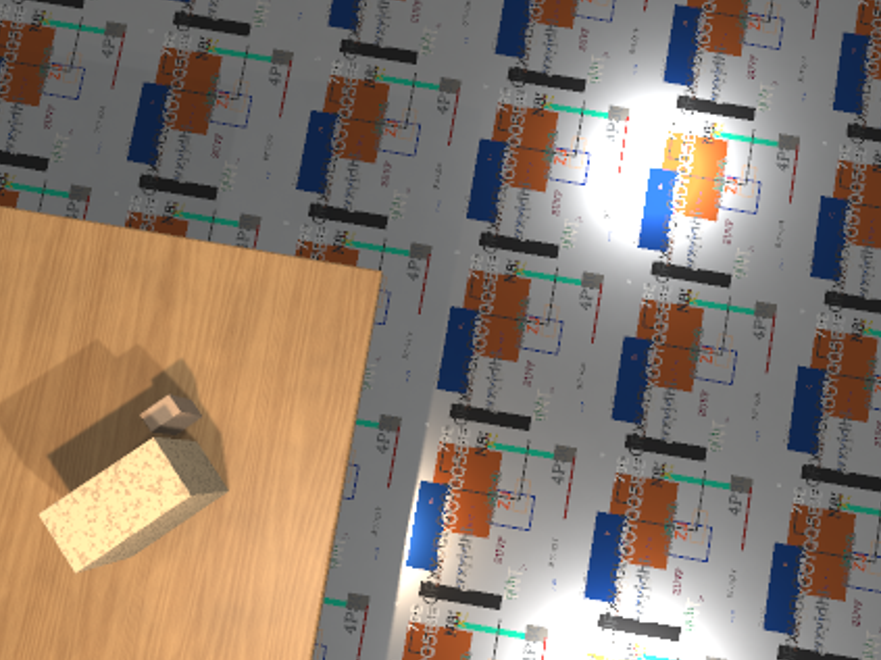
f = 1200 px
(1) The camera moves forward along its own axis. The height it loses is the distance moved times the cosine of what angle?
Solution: 7°
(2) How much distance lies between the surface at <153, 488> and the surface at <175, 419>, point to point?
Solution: 12cm
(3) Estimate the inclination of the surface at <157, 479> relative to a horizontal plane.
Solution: 0°
